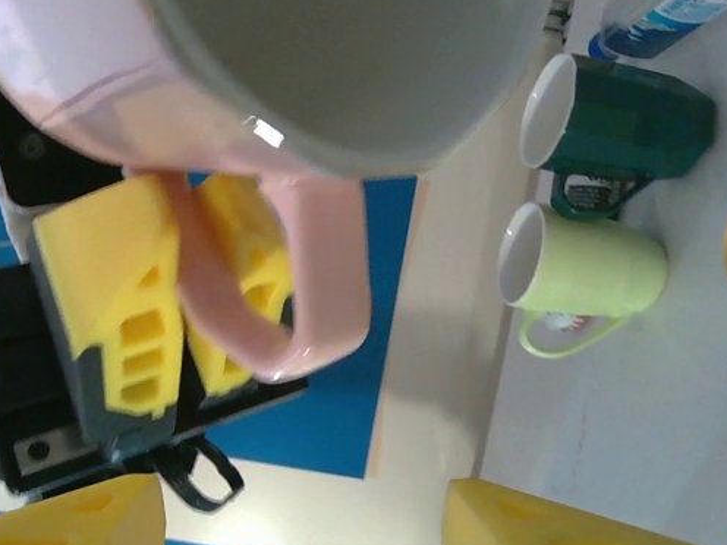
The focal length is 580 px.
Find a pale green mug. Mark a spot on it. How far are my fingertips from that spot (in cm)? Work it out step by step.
Where the fingertips would meet: at (304, 503), depth ≈ 9.4 cm
Pale green mug: at (578, 261), depth ≈ 41.4 cm
Forward = object depth − fingertip depth = 41.4 − 9.4 = 32.0 cm
Right of the fingertips ≈ 20.3 cm
Down from the fingertips ≈ -6.0 cm
Distance = √(forward² + right² + down²) = √(32.0² + 20.3² + (-6.0)²) = 38.4 cm
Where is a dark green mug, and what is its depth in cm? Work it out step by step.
Position in the image: (629, 115)
Edge pixels: (596, 219), (634, 66)
Span in pixels = √((634 − 596)² + (219 − 66)²) = 158 px
True span ≈ 10.7 cm
Depth = focal length × true span / span in pixels = 580 × 10.7 / 158 = 39.3 cm
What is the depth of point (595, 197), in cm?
43.7
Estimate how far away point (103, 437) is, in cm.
15.2
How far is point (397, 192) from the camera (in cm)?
76.7
